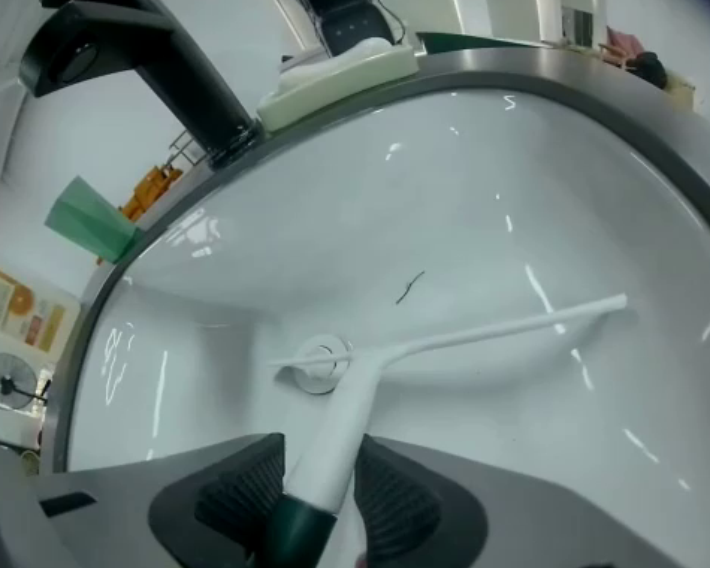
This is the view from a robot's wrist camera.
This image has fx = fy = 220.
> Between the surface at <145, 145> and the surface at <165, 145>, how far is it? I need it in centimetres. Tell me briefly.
Approximately 26 centimetres.
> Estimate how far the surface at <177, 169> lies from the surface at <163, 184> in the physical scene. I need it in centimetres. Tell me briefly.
Approximately 27 centimetres.
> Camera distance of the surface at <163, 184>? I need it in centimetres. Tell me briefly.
Depth: 202 centimetres.
